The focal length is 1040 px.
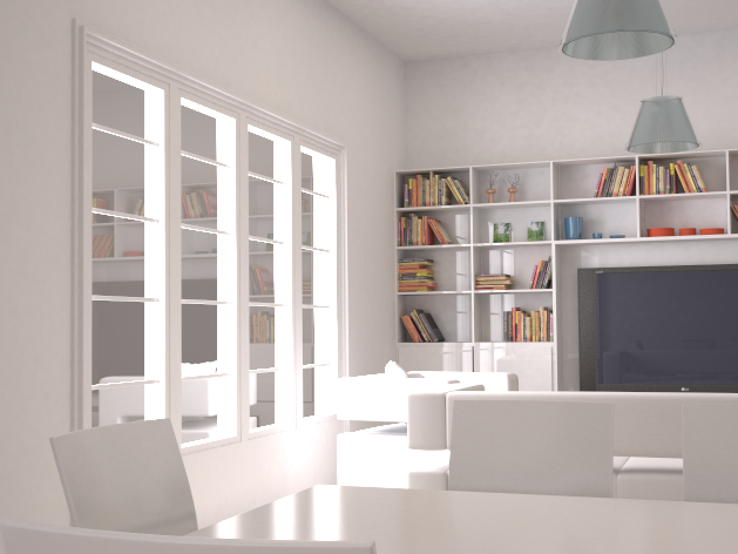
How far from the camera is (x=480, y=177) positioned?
8.91 metres

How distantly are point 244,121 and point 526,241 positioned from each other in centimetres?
335

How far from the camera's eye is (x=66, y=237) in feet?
14.8

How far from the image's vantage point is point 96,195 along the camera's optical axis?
481cm

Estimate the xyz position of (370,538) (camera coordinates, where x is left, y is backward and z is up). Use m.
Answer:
(0.00, -2.10, -0.53)

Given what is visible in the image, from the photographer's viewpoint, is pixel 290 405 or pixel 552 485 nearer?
pixel 552 485

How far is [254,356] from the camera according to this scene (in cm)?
633

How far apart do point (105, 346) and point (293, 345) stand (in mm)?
2089

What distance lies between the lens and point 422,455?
20.0 feet

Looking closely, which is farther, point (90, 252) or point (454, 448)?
point (90, 252)

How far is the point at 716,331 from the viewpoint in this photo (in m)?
8.14

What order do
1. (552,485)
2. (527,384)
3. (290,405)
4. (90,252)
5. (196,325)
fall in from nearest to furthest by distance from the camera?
(552,485) < (90,252) < (196,325) < (290,405) < (527,384)

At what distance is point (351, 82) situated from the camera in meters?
7.93

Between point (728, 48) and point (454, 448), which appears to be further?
point (728, 48)

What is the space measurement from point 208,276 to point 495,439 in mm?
3056

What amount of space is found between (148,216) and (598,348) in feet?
14.6

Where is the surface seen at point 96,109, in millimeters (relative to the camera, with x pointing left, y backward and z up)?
(1268, -4835, 779)

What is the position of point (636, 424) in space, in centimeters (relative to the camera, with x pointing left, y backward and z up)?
(-113, -441, -62)

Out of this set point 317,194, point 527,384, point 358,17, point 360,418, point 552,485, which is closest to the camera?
point 552,485

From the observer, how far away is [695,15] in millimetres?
7972

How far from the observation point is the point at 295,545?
108 cm

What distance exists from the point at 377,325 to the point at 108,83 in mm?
3884

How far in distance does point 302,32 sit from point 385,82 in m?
1.76
